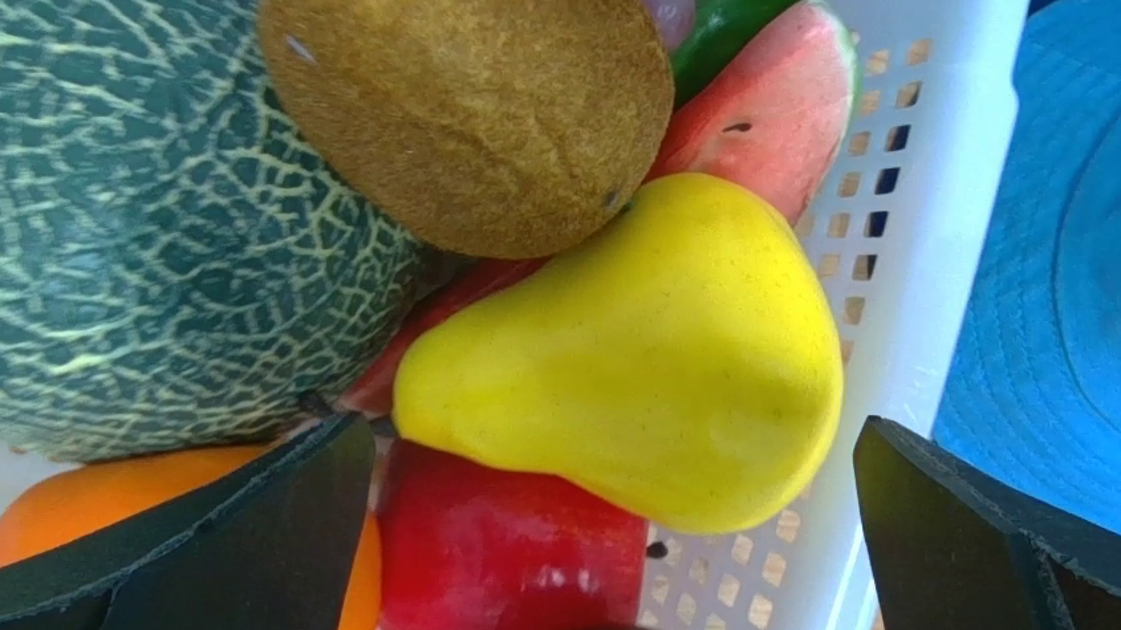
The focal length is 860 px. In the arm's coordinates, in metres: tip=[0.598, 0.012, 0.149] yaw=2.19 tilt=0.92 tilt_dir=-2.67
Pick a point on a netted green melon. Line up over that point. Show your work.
Netted green melon: pixel (84, 252)
Where the gripper would land: (607, 438)
Error right in the picture ≈ -0.085 m
Error up in the picture ≈ 0.029 m
Picture right, in the arm's axes = (cos(yaw), sin(yaw)) = (cos(2.19), sin(2.19)) = (-0.580, 0.814)
Picture up, in the arm's axes = (-sin(yaw), cos(yaw)) = (-0.814, -0.580)
Move = error right * picture right + error up * picture up = -0.085 * (-0.580, 0.814) + 0.029 * (-0.814, -0.580) = (0.026, -0.086) m
Target = tip + move = (0.598, 0.012) + (0.026, -0.086) = (0.624, -0.074) m
Distance to move = sqrt(0.026^2 + (-0.086)^2) = 0.090 m
Lined up before moving (within 0.02 m)? 0.090 >= 0.02, so no
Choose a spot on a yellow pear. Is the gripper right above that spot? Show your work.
Yellow pear: pixel (633, 378)
Where the gripper would land: (607, 438)
Error right in the picture ≈ 0.003 m
Error up in the picture ≈ 0.011 m
Picture right, in the arm's axes = (cos(yaw), sin(yaw)) = (cos(2.19), sin(2.19)) = (-0.580, 0.814)
Picture up, in the arm's axes = (-sin(yaw), cos(yaw)) = (-0.814, -0.580)
Move = error right * picture right + error up * picture up = 0.003 * (-0.580, 0.814) + 0.011 * (-0.814, -0.580) = (-0.011, -0.004) m
Target = tip + move = (0.598, 0.012) + (-0.011, -0.004) = (0.587, 0.008) m
Distance to move = sqrt((-0.011)^2 + (-0.004)^2) = 0.012 m
Lined up (within 0.02 m)? 0.012 < 0.02, so yes
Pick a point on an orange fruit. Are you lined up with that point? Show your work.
Orange fruit: pixel (96, 494)
Where the gripper would land: (607, 438)
Error right in the picture ≈ -0.090 m
Error up in the picture ≈ -0.011 m
Picture right, in the arm's axes = (cos(yaw), sin(yaw)) = (cos(2.19), sin(2.19)) = (-0.580, 0.814)
Picture up, in the arm's axes = (-sin(yaw), cos(yaw)) = (-0.814, -0.580)
Move = error right * picture right + error up * picture up = -0.090 * (-0.580, 0.814) + (-0.011) * (-0.814, -0.580) = (0.061, -0.067) m
Target = tip + move = (0.598, 0.012) + (0.061, -0.067) = (0.659, -0.055) m
Distance to move = sqrt(0.061^2 + (-0.067)^2) = 0.091 m
Lined up (within 0.02 m)? 0.091 >= 0.02, so no
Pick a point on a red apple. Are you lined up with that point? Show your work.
Red apple: pixel (515, 557)
Where the gripper would land: (607, 438)
Error right in the picture ≈ -0.014 m
Error up in the picture ≈ -0.030 m
Picture right, in the arm's axes = (cos(yaw), sin(yaw)) = (cos(2.19), sin(2.19)) = (-0.580, 0.814)
Picture up, in the arm's axes = (-sin(yaw), cos(yaw)) = (-0.814, -0.580)
Move = error right * picture right + error up * picture up = -0.014 * (-0.580, 0.814) + (-0.030) * (-0.814, -0.580) = (0.033, 0.006) m
Target = tip + move = (0.598, 0.012) + (0.033, 0.006) = (0.631, 0.018) m
Distance to move = sqrt(0.033^2 + 0.006^2) = 0.034 m
Lined up (within 0.02 m)? 0.034 >= 0.02, so no
